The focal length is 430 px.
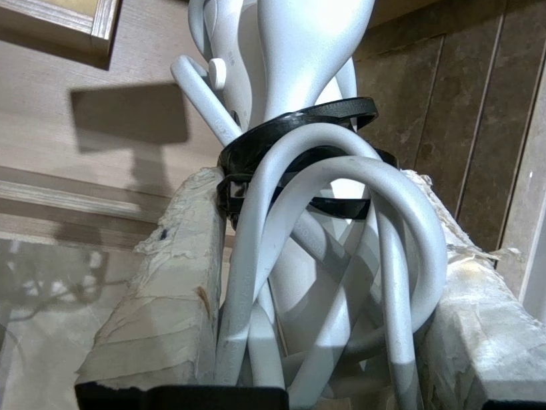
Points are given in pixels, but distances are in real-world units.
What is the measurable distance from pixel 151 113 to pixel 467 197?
1.193 ft

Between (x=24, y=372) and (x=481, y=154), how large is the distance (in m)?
0.782

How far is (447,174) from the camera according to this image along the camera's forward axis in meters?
0.448

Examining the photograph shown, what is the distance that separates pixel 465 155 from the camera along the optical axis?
1.418 ft

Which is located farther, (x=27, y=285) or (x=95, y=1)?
(x=27, y=285)

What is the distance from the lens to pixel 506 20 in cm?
40.5

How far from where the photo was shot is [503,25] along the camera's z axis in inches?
16.06

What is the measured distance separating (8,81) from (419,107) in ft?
1.501

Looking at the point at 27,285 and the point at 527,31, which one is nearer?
the point at 527,31

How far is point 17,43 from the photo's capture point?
1.489ft

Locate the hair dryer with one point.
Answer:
[302, 44]

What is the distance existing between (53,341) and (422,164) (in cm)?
67.5

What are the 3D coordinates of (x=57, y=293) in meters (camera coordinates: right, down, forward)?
(-0.373, 0.153, 0.736)

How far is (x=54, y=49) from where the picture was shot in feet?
1.534

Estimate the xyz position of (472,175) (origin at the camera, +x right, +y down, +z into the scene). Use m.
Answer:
(0.195, -0.029, 0.420)

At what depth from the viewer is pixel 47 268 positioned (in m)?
0.717

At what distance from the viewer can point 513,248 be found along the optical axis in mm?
383

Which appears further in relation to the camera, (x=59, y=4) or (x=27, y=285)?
(x=27, y=285)
